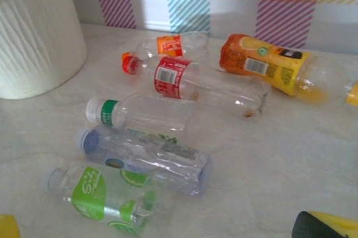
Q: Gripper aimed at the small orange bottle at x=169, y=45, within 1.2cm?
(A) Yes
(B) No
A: (B) No
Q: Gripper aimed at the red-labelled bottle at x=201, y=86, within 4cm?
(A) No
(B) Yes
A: (A) No
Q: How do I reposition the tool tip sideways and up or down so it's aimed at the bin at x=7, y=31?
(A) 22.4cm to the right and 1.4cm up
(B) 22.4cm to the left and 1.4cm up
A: (B) 22.4cm to the left and 1.4cm up
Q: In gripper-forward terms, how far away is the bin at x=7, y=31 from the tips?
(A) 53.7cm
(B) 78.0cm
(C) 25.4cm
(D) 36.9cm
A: (D) 36.9cm
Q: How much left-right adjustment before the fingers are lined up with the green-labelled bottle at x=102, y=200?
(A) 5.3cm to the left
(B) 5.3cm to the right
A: (A) 5.3cm to the left
